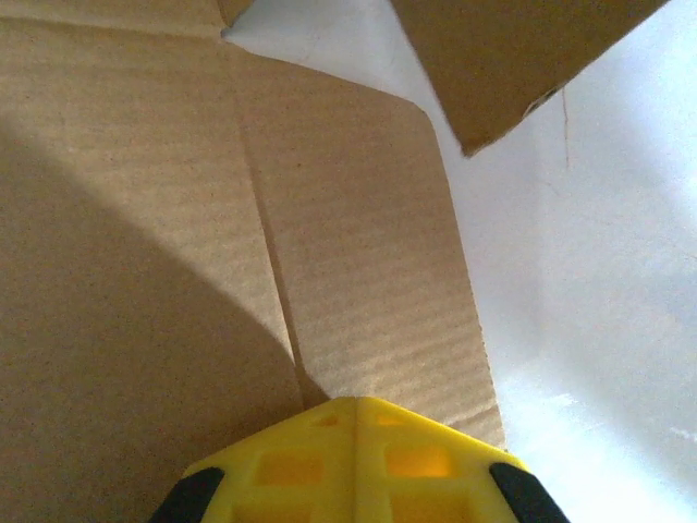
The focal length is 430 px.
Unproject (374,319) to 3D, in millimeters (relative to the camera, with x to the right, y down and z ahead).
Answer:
(6, 14, 101)

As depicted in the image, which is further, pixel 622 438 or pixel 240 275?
pixel 622 438

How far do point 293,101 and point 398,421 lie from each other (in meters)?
0.07

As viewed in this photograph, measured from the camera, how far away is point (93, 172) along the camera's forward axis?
80 mm

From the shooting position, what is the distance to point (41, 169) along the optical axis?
0.08 metres

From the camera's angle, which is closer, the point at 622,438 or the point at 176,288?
the point at 176,288

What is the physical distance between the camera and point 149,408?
8.1cm

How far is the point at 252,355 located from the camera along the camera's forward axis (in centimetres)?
8.9

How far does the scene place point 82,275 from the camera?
0.08 metres

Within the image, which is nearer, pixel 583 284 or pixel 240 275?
pixel 240 275

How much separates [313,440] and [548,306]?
82mm

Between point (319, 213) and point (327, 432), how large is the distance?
0.05 meters

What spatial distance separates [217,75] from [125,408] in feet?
0.23

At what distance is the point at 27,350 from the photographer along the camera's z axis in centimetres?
7.4

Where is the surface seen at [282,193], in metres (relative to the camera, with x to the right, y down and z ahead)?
(-0.015, -0.015, 0.094)

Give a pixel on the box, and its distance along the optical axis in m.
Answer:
(163,272), 0.084 m

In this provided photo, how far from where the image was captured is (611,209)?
134 millimetres

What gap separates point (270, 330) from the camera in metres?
0.09
